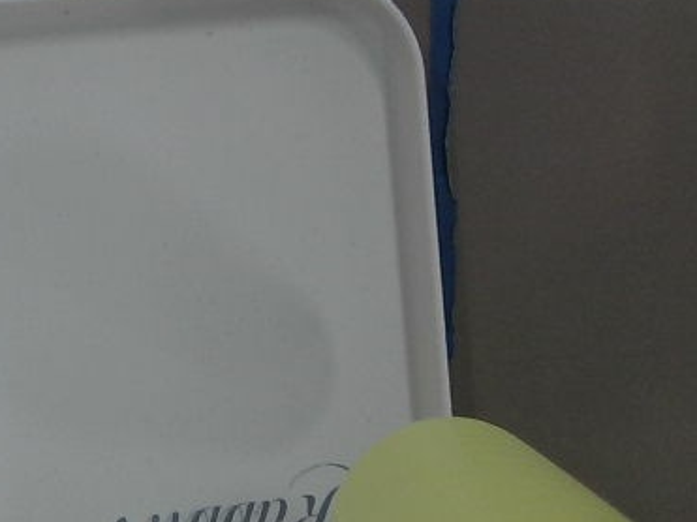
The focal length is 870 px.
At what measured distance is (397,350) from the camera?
292mm

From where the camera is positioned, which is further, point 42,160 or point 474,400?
point 474,400

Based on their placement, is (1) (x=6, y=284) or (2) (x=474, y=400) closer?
(1) (x=6, y=284)

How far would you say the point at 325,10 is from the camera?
27.7 cm

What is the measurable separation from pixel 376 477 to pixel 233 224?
0.350ft

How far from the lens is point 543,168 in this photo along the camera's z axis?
29.8cm

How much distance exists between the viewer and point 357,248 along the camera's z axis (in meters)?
0.287

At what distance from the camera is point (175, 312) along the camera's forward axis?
281mm

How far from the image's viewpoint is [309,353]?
288 millimetres

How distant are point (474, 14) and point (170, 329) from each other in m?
0.143

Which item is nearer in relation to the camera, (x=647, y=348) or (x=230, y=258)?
(x=230, y=258)

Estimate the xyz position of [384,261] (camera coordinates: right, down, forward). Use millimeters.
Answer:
(12, 0, 289)

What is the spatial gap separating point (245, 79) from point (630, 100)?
0.423 ft

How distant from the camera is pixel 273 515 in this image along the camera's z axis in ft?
0.956

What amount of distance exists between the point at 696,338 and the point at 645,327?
19 mm

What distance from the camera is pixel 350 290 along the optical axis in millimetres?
288

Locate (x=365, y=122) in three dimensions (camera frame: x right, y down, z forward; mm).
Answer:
(5, -45, 284)

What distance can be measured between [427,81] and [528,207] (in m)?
0.054

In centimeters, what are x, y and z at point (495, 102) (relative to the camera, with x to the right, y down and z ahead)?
(4.8, -5.2, 29.3)

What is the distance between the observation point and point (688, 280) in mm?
309

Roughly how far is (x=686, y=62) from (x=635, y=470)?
5.52 inches
